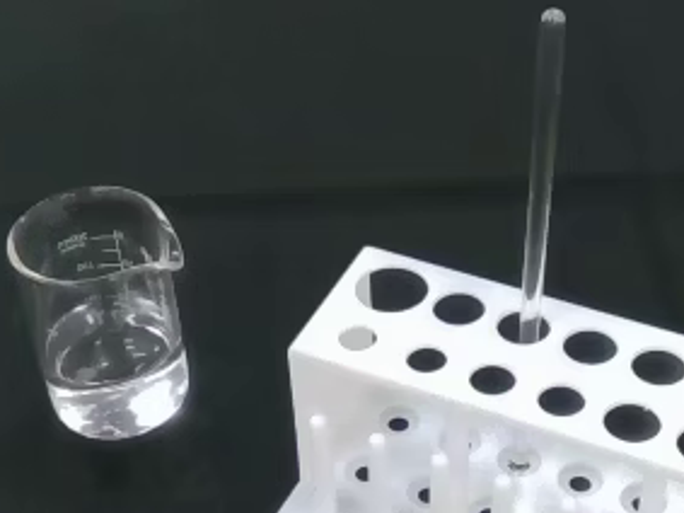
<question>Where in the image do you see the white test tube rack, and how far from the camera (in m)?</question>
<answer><588, 480>, 0.59m</answer>
